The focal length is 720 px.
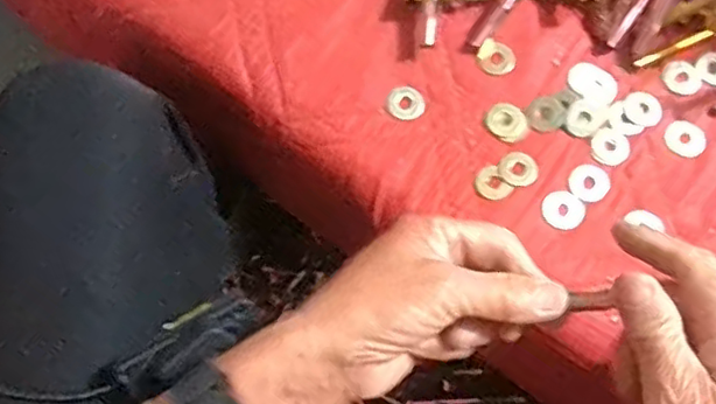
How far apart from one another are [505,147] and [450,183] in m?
0.040

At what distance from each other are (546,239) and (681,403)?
5.47 inches

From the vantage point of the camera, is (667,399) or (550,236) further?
(550,236)

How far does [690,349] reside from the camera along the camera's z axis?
0.299 meters

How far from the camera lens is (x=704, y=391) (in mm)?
286

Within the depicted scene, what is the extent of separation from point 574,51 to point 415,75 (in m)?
0.100

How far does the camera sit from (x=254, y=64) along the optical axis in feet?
1.433

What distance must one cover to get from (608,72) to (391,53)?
0.133 meters

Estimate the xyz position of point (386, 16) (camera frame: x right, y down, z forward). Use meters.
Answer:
(0.018, -0.114, 0.443)

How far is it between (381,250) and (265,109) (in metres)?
0.148

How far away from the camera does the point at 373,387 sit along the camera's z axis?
0.326 meters

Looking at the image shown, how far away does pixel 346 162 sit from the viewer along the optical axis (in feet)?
1.389

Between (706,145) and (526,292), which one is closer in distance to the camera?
(526,292)

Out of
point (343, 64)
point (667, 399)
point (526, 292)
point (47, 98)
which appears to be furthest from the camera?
point (343, 64)

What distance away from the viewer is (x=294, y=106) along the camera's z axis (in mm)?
429

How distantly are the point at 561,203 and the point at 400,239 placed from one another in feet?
0.426

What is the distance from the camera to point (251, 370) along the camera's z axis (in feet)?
1.001

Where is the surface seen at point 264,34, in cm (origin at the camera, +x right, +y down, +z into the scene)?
(-5.8, -10.3, 44.0)

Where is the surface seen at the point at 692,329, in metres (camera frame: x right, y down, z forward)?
(0.143, 0.055, 0.305)

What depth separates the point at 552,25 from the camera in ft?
1.453

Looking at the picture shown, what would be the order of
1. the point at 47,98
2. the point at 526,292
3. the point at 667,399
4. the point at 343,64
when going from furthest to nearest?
the point at 343,64 > the point at 47,98 > the point at 526,292 > the point at 667,399

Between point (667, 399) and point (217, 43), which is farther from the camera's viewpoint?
point (217, 43)

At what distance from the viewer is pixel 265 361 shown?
30.5cm
